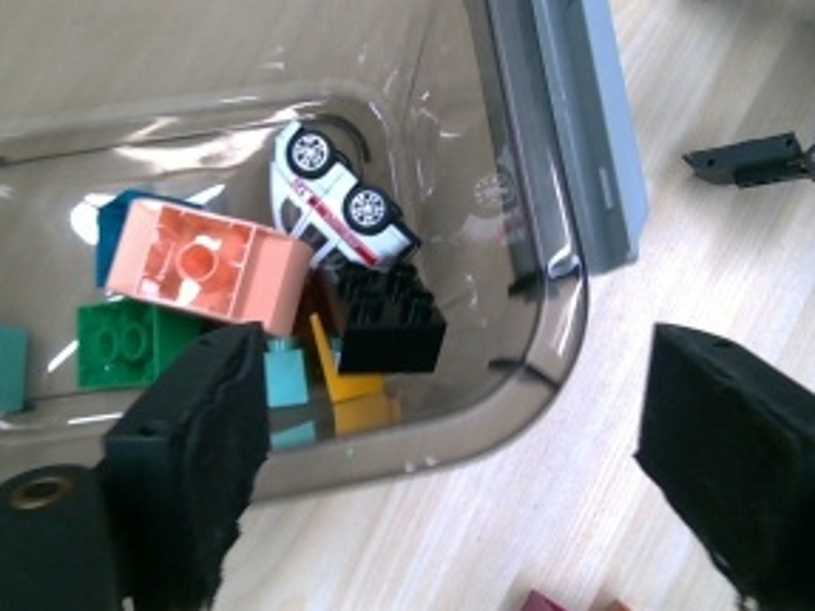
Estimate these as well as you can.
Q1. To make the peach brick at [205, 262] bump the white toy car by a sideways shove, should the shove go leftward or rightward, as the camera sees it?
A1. rightward

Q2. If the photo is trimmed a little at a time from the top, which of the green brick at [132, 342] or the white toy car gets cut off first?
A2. the white toy car

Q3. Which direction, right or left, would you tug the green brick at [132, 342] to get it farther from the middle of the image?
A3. left

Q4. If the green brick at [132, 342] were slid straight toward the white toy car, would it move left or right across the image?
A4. right

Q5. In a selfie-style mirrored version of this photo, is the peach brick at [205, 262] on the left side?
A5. no

